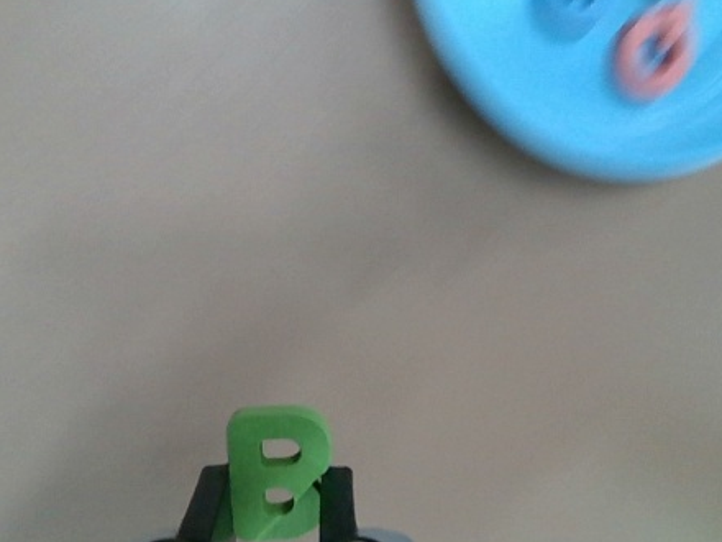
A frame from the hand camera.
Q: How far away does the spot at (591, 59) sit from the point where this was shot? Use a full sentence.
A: The range from the camera to the spot at (591, 59) is 0.255 m.
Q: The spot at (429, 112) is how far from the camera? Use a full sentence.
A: The spot at (429, 112) sits 0.248 m from the camera.
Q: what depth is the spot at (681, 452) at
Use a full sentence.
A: The estimated depth of the spot at (681, 452) from the camera is 0.311 m.
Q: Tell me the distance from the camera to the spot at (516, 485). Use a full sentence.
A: The spot at (516, 485) sits 0.292 m from the camera.
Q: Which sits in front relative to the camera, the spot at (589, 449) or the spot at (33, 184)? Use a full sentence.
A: Looking at the spot at (589, 449) and the spot at (33, 184), the camera sits closer to the spot at (33, 184).
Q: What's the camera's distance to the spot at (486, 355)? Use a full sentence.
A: In camera coordinates, the spot at (486, 355) has a depth of 0.275 m.
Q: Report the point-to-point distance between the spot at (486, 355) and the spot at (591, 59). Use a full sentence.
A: The distance of the spot at (486, 355) from the spot at (591, 59) is about 0.126 m.
